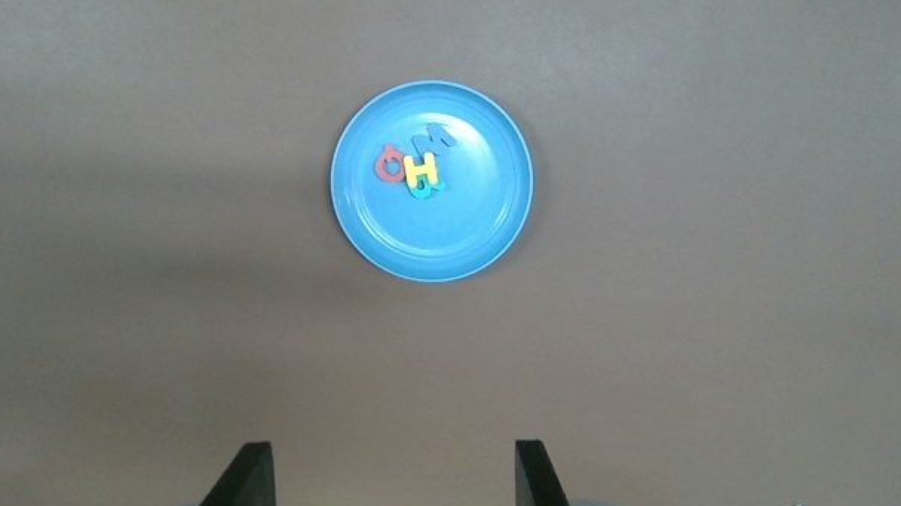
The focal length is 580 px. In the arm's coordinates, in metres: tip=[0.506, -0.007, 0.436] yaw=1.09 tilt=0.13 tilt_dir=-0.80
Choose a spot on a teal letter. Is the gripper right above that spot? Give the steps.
Teal letter: pixel (426, 190)
Going straight down, the gripper lands at: (434, 211)
Offset right in the image ≈ -0.007 m
Offset up in the image ≈ 0.021 m
Image right, in the arm's axes = (cos(yaw), sin(yaw)) = (cos(1.09), sin(1.09)) = (0.462, 0.887)
Image up, in the arm's axes = (-sin(yaw), cos(yaw)) = (-0.887, 0.462)
Move = offset right × image right + offset up × image up = -0.007 × (0.462, 0.887) + 0.021 × (-0.887, 0.462) = (-0.022, 0.003) m
New position = tip + move = (0.506, -0.007) + (-0.022, 0.003) = (0.484, -0.004) m
Distance to move = √((-0.022)² + 0.003²) = 0.022 m
Lined up (within 0.02 m)? 0.022 ≥ 0.02, so no
